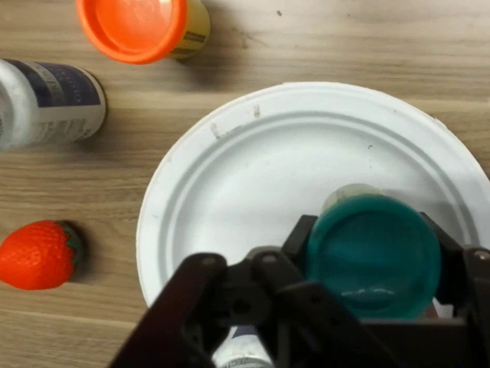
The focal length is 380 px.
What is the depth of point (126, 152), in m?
0.247
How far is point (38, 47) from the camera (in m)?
0.241
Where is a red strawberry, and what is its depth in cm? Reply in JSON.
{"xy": [32, 256], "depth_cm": 23.0}
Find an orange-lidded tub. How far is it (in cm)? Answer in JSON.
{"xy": [131, 20], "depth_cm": 17.7}
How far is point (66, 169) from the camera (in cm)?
25.7
